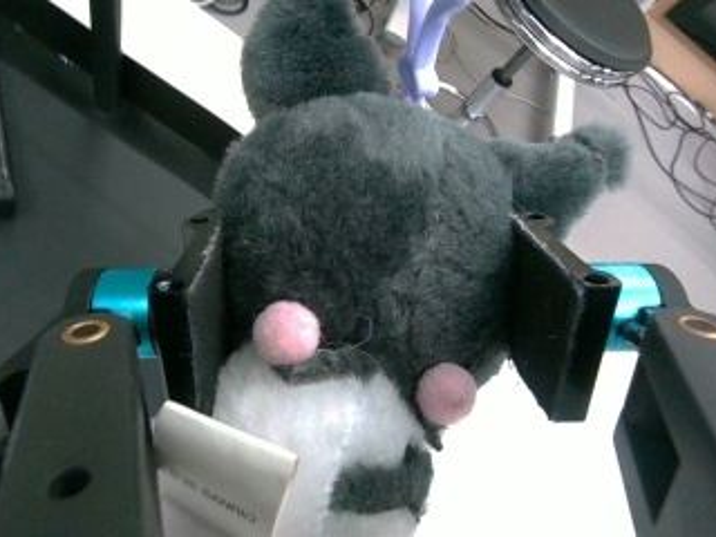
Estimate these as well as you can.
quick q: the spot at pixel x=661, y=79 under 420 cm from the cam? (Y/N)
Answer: Y
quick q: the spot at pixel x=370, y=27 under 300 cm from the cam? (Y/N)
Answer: Y
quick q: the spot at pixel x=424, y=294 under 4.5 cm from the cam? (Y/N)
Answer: N
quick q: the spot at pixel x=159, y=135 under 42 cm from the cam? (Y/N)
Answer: Y
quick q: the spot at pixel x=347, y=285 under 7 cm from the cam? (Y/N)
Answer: N
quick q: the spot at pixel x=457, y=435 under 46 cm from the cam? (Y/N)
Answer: Y
